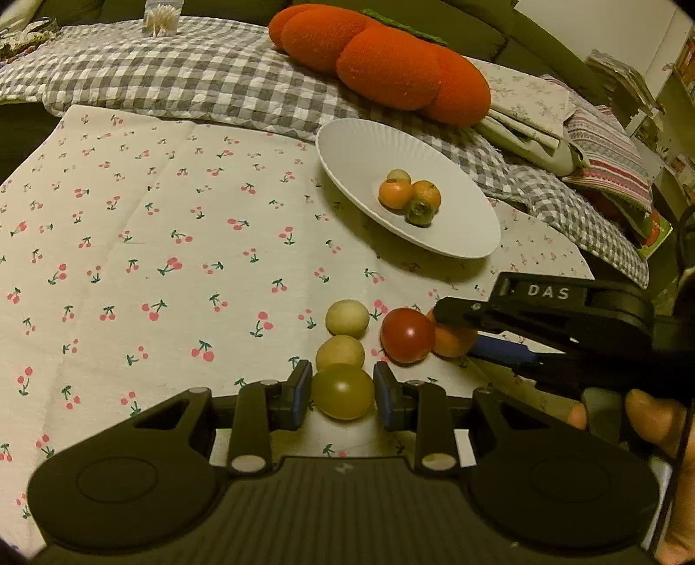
**Estimate how far the green fruit at x=343, y=391 lies from the spot at pixel x=588, y=371 in the physical scene. Measure in centimeters. Answer in JSON.**
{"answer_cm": 14.3}

**If I'm looking through this camera, how far away is the spot at pixel x=335, y=201, in centimeters? Answer in JSON.**
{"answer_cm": 28.9}

**distance camera the green fruit at x=343, y=391
Measure in centimeters. Answer in JSON.**
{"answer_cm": 14.7}

**the camera and the spot at pixel x=580, y=351 more than 20 centimetres apart? Answer in JSON.**
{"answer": false}

**Which is more close to camera, the spot at pixel x=263, y=206 or the spot at pixel x=502, y=54? Answer in JSON.**
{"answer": "spot at pixel x=263, y=206"}

**Is distance camera to the spot at pixel x=588, y=371 smaller than 21 centimetres? Answer in JSON.**
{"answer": true}

